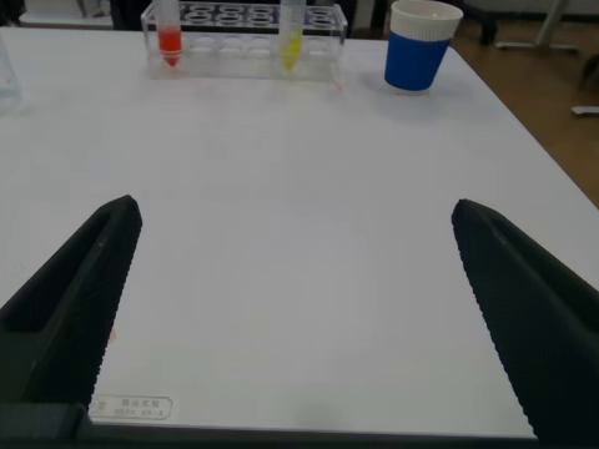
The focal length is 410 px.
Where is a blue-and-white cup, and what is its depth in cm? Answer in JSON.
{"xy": [426, 19], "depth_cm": 42.6}
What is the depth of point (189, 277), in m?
0.279
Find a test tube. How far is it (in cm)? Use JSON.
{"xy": [167, 39], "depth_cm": 48.6}
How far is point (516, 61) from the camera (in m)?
2.492
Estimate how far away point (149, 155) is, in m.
0.387
